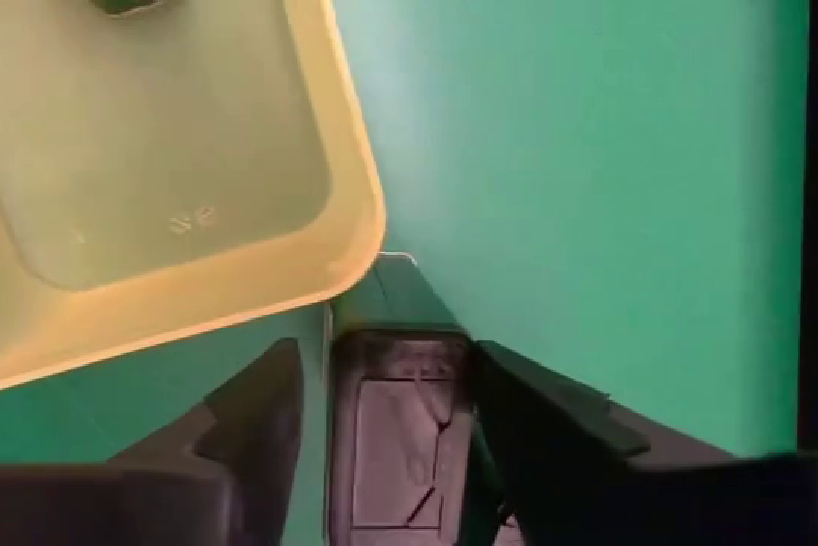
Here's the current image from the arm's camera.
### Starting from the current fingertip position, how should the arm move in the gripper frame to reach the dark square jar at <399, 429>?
right 0.1cm, down 1.1cm and back 1.0cm

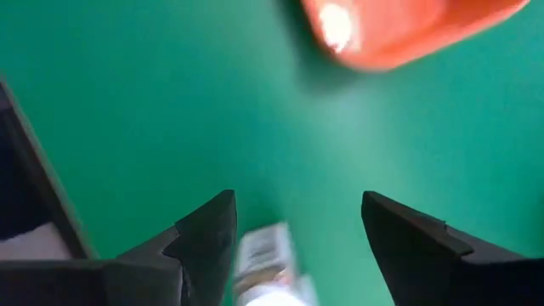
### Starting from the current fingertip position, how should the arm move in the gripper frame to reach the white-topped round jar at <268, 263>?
left 1.6cm, down 8.8cm and forward 6.2cm

